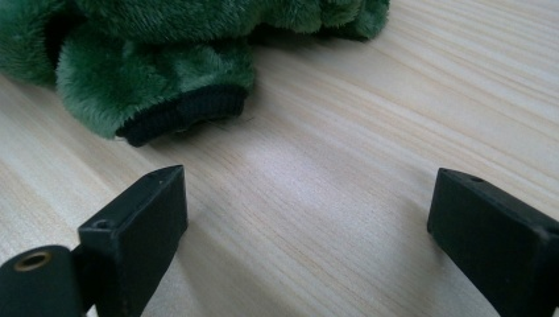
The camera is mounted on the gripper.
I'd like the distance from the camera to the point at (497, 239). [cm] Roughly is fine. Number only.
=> 6
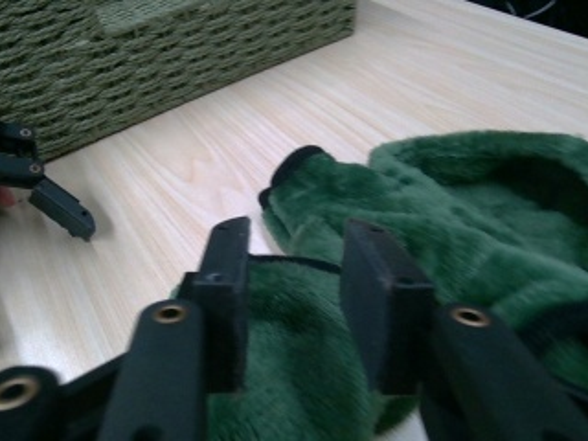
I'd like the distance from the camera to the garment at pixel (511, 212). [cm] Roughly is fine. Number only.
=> 23
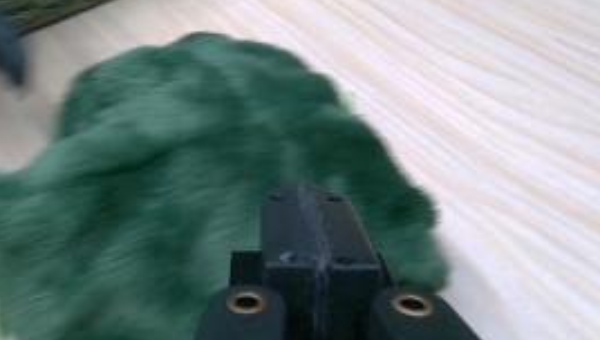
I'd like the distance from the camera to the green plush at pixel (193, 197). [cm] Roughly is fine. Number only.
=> 14
